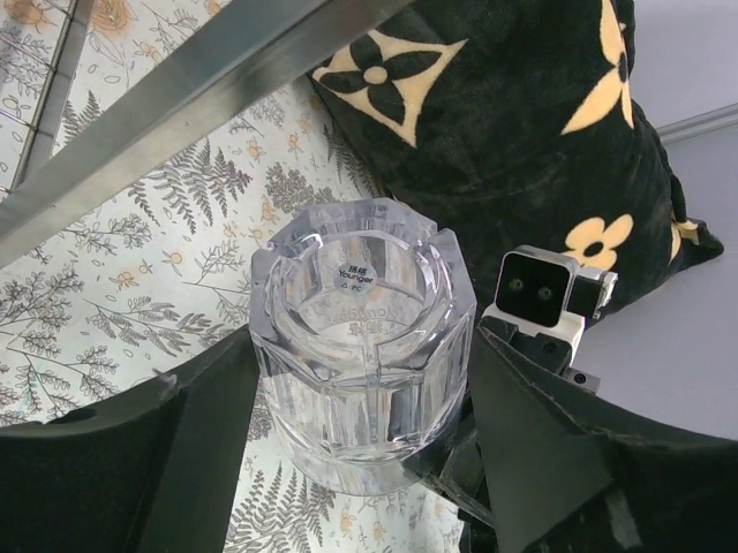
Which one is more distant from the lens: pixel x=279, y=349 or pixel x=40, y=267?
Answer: pixel x=40, y=267
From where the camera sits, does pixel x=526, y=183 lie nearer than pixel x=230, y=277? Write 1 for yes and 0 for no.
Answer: 0
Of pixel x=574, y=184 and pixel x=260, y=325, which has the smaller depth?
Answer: pixel x=260, y=325
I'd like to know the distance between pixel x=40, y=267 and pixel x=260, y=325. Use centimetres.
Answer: 20.6cm
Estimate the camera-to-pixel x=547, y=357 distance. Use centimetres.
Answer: 23.7cm
